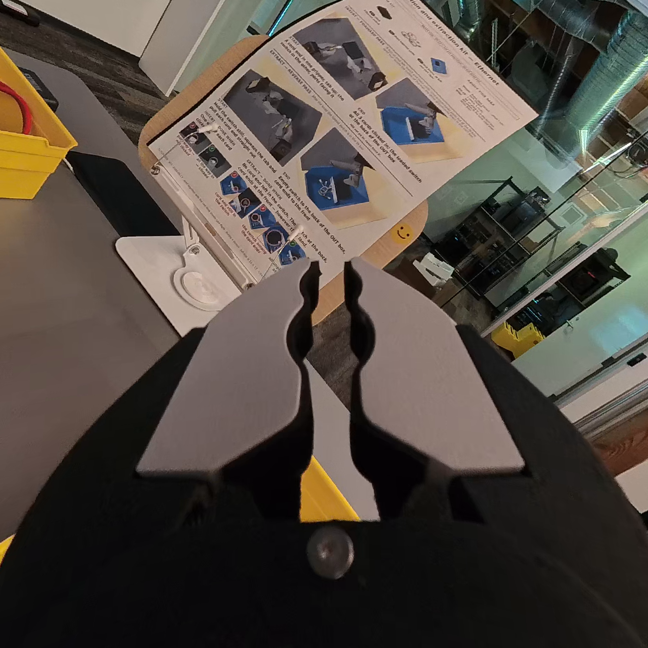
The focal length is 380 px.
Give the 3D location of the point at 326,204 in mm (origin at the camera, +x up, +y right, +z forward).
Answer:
(144, 4, 438)

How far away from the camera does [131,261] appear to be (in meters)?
0.534

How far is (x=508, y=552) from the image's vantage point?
0.053 meters

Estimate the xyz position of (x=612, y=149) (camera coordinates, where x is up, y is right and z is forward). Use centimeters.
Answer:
(205.9, 336.9, 414.3)

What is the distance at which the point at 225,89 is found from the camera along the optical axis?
458 mm

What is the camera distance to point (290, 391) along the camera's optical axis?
8.1 cm

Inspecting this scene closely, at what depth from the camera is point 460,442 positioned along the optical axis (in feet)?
0.230

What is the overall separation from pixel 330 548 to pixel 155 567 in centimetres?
2.2

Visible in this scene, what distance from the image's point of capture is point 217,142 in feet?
1.511

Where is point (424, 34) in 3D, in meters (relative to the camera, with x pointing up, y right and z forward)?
(0.393, 0.136, 0.473)

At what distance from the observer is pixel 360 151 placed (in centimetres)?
43.3

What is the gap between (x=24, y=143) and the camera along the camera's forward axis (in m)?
0.404

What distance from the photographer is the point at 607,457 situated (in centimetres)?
244.4

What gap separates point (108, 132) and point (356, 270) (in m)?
0.800

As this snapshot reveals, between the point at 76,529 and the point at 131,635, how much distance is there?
0.020 m
